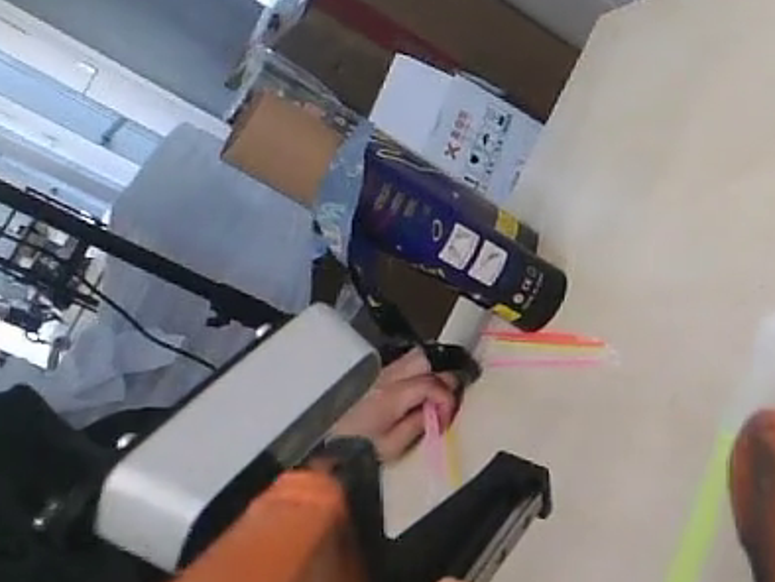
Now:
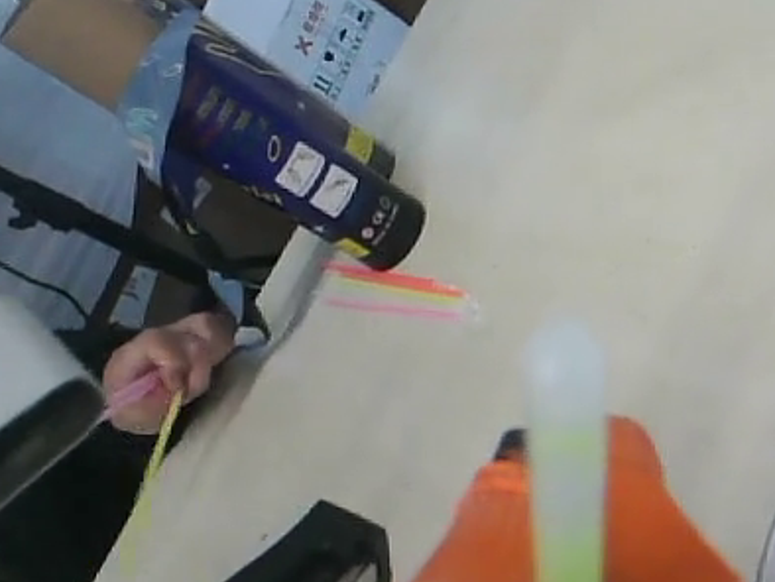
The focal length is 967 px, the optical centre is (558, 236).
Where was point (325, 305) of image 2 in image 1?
[484, 366]
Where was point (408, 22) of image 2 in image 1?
[542, 121]
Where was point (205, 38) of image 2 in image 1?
[377, 145]
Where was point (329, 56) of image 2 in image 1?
[475, 158]
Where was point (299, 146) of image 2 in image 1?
[457, 227]
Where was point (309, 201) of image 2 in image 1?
[468, 273]
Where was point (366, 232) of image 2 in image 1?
[517, 298]
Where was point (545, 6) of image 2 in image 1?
[662, 91]
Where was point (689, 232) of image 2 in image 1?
out of view
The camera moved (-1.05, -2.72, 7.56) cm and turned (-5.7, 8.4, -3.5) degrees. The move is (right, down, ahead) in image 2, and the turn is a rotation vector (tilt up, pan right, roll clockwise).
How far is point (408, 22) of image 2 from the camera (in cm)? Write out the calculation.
In image 1: (542, 121)
Lens distortion: small
Corrected for the turn = (542, 121) rotated by (5.7, -8.4, 3.5) degrees = (408, 14)
Parallax in y = 14 - 22 = -8 px, too small to triangulate
Depth ≈ 147.4 cm
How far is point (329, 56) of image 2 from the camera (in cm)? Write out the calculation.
In image 1: (475, 158)
Lens distortion: small
Corrected for the turn = (475, 158) rotated by (5.7, -8.4, 3.5) degrees = (335, 47)
Parallax in y = 47 - 56 = -9 px, too small to triangulate
Depth ≈ 135.8 cm
